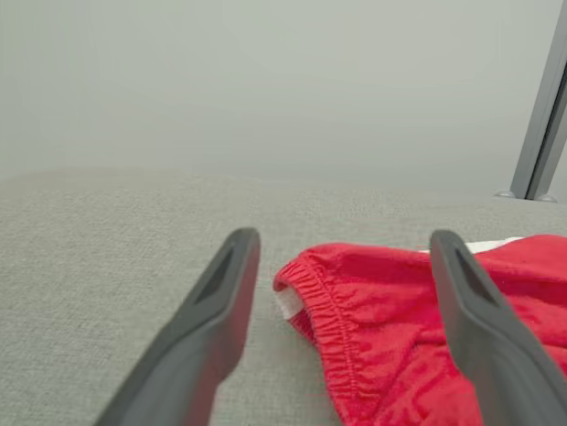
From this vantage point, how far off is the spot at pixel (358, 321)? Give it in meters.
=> 0.231 meters, roughly.
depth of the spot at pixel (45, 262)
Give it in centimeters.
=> I'd estimate 33.2 centimeters.
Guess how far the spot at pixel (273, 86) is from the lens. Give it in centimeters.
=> Its depth is about 71.5 centimeters.
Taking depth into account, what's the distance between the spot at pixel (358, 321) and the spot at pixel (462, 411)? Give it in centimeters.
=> About 6.6 centimeters apart.
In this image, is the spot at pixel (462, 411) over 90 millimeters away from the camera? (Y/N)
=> Y.
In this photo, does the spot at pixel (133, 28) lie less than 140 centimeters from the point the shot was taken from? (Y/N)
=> Y.
